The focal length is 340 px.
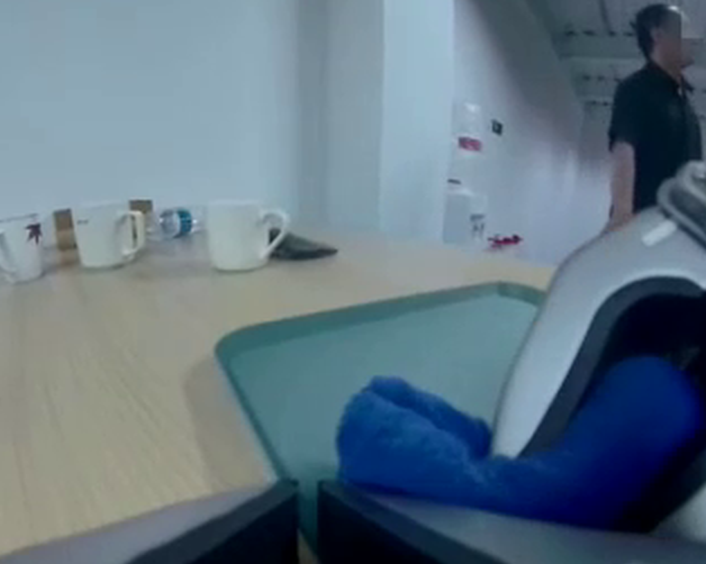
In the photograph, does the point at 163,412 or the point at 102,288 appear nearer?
the point at 163,412

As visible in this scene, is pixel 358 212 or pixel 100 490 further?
pixel 358 212

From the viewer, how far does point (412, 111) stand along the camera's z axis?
119.2 cm

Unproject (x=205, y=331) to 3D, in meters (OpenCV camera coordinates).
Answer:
(-0.120, 0.040, 0.255)

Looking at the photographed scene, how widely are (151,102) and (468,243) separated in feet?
4.798

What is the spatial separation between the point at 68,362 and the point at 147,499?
0.151 meters

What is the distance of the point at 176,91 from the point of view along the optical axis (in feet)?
2.562

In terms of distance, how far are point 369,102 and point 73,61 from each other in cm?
88.4

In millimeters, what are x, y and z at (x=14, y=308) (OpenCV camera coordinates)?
(-372, 22, 261)

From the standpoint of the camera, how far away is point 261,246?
0.433 meters

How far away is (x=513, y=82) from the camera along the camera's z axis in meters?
2.580

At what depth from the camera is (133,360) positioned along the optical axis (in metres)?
0.201

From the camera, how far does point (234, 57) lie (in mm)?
882

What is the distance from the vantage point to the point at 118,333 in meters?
0.236

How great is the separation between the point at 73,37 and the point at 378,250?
878 mm

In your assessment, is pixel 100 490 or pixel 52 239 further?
pixel 52 239

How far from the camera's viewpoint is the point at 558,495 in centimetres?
6.6
